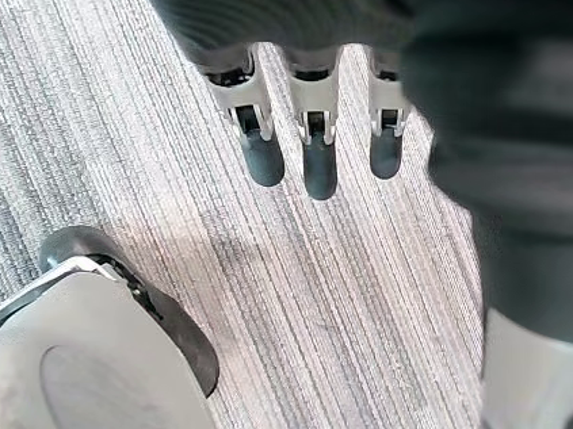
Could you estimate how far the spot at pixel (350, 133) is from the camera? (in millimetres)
About 450 millimeters.
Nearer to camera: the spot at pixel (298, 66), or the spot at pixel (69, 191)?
The spot at pixel (298, 66) is in front.
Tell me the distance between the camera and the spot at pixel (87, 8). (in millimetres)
Looks like 417 millimeters.
